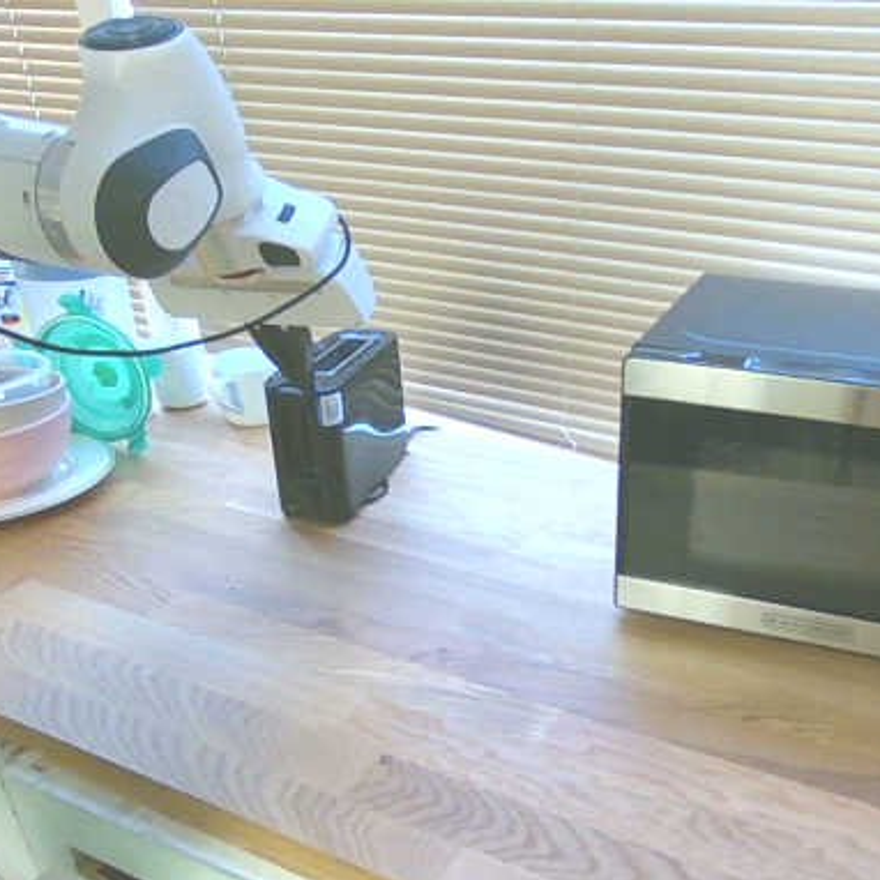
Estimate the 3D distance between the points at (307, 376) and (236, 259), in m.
0.167
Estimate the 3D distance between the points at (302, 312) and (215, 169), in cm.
16.2
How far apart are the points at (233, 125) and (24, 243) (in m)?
0.166
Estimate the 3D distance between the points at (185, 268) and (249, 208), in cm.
11.3
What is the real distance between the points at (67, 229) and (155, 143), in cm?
7.9
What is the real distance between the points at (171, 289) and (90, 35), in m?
0.233
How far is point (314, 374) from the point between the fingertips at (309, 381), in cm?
1.2
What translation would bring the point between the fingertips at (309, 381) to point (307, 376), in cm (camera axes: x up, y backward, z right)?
0.0, 2.5, 0.5
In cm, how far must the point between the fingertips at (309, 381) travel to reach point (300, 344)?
6.4
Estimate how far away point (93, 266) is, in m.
0.621
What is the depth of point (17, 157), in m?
0.592
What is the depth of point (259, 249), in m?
0.712
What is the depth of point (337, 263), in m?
0.737
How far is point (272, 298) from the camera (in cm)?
77.9
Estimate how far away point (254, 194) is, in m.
0.697
